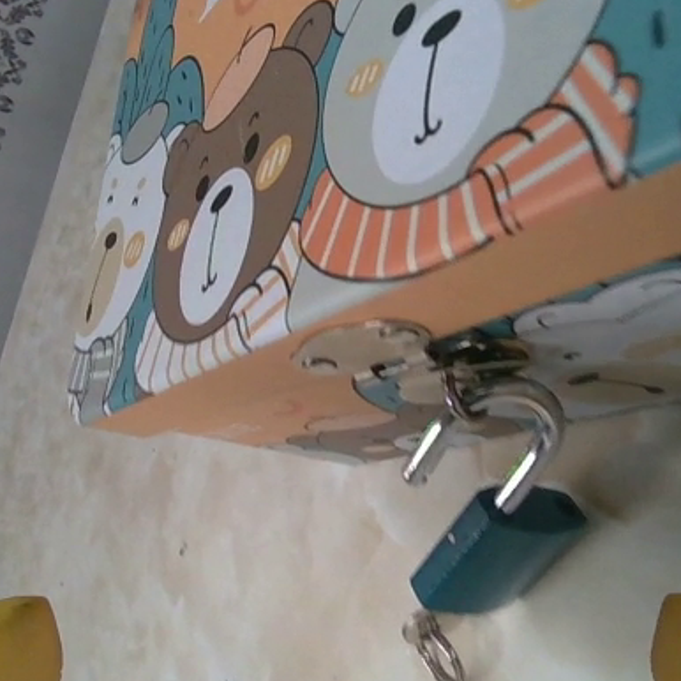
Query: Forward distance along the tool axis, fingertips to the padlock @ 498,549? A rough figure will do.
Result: The padlock @ 498,549 is 2 cm ahead.
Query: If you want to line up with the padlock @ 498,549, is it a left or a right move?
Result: For the padlock @ 498,549, it's right.
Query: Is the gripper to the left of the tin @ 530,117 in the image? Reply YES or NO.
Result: YES
